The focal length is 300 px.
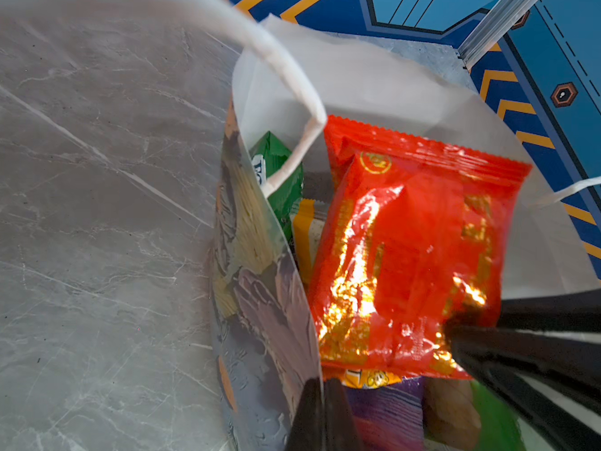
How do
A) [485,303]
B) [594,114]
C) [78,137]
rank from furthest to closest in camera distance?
[594,114], [78,137], [485,303]

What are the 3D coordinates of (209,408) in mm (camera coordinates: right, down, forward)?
(-88, 168, 307)

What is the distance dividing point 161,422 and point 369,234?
28.9 cm

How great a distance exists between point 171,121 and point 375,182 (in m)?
0.36

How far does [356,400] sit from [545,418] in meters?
0.10

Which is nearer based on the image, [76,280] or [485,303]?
[485,303]

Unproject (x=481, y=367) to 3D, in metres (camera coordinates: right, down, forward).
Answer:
(0.066, 0.048, 0.105)

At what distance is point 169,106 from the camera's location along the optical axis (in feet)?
1.32

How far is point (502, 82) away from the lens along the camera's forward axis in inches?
26.74

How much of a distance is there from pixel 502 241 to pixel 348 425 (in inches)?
3.40

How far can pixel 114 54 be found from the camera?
401mm

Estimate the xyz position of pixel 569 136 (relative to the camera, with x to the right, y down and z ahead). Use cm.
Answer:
(55.5, -17.2, 57.6)

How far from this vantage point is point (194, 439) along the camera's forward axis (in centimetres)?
29.5

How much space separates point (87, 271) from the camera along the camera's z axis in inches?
12.40

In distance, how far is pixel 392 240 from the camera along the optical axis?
0.11m

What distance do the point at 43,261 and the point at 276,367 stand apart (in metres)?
0.30

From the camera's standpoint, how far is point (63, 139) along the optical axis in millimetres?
349

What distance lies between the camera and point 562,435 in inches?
3.52

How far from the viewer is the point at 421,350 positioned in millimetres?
114

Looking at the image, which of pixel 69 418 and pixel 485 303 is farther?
pixel 69 418

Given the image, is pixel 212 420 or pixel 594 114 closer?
pixel 212 420

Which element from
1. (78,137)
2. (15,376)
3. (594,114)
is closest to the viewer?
(15,376)

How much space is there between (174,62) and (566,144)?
743 mm
